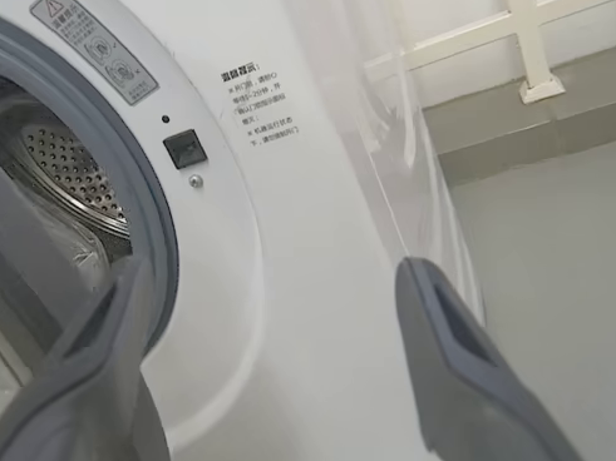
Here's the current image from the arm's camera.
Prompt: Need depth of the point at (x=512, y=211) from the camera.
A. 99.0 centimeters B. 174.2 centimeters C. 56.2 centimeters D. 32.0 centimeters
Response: A.

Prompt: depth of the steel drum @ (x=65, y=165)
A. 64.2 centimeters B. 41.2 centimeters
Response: B.

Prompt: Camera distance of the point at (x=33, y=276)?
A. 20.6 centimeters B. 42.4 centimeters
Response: A.

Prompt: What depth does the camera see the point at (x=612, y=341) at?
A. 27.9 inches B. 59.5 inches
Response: A.

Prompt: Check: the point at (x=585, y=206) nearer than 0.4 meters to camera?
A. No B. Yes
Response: A.

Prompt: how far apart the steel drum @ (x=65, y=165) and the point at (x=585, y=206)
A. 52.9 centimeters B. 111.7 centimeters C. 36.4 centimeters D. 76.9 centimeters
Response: D.

